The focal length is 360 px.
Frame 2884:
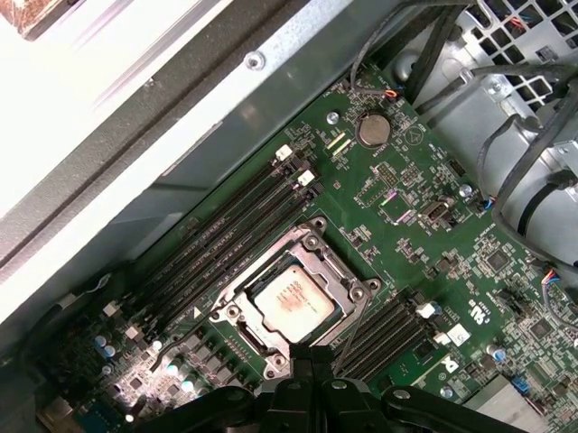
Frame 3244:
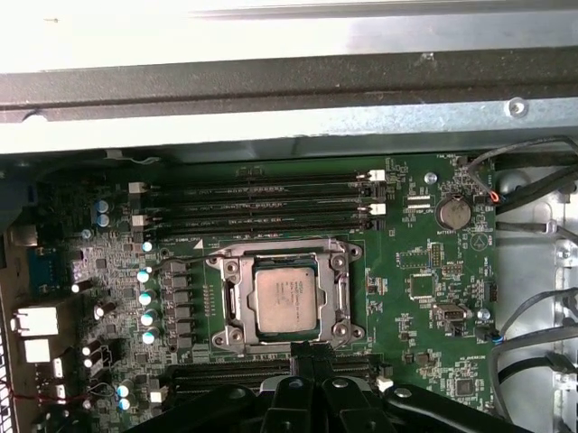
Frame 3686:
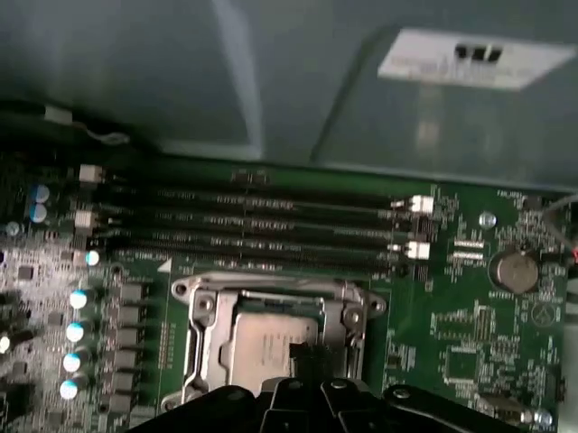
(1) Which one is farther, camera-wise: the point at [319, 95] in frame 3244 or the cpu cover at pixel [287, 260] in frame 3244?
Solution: The cpu cover at pixel [287, 260] in frame 3244.
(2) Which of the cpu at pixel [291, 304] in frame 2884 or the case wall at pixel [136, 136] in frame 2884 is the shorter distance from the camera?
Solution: The case wall.
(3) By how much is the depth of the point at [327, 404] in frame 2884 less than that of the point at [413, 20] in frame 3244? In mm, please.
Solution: 136 millimetres.
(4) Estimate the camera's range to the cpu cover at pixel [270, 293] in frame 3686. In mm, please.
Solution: 170 millimetres.
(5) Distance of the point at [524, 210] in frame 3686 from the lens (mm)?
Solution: 177 millimetres.
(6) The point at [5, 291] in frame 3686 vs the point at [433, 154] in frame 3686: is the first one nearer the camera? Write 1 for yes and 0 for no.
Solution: 0
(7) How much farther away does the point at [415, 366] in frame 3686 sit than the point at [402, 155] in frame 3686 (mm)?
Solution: 34 millimetres.
